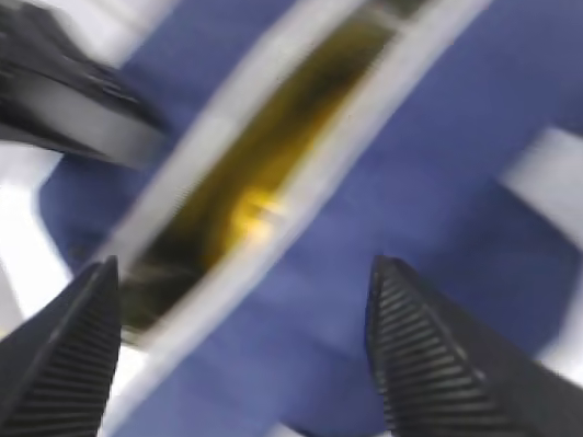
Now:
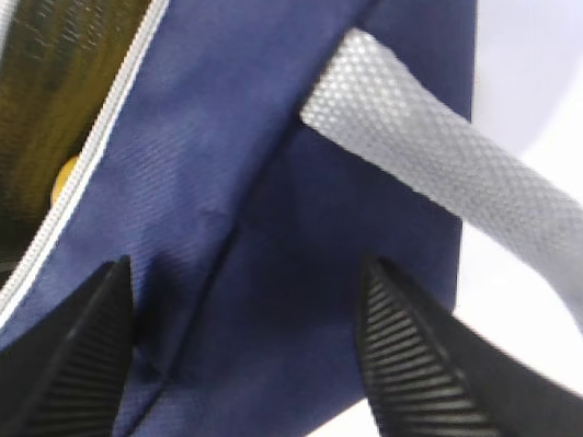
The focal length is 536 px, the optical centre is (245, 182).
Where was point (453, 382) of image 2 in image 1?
on the gripper
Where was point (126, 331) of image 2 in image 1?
on the gripper
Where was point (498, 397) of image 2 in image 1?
on the gripper
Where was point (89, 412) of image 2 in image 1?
on the gripper
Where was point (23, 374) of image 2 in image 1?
on the gripper
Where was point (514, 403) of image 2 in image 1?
on the gripper
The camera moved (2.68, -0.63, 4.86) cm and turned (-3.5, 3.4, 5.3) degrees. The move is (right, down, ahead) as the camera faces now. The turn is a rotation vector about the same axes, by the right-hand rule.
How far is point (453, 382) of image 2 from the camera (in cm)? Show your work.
In image 1: it moves with the camera, so can't triangulate
Estimated depth ≈ 7.3 cm
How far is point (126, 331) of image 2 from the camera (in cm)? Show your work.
In image 1: it moves with the camera, so can't triangulate
Estimated depth ≈ 11.4 cm
